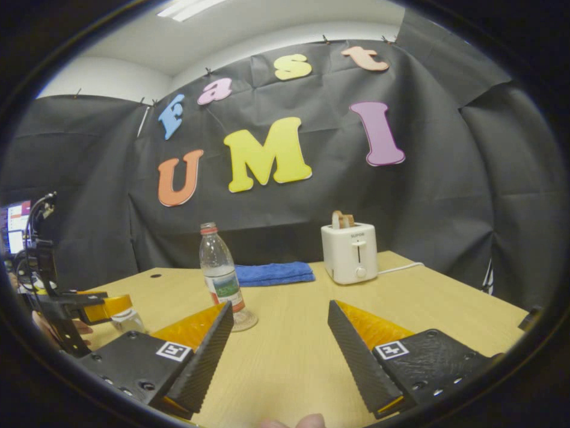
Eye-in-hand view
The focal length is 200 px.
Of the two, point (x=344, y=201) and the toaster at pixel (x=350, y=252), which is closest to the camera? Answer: the toaster at pixel (x=350, y=252)
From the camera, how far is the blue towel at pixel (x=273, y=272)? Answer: 598 mm
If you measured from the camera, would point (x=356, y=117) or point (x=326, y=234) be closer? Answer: point (x=326, y=234)
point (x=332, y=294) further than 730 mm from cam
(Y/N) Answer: N
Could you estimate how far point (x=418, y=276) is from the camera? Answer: 410 mm
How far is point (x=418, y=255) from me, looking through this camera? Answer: 600 mm
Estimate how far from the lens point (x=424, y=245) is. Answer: 591 mm
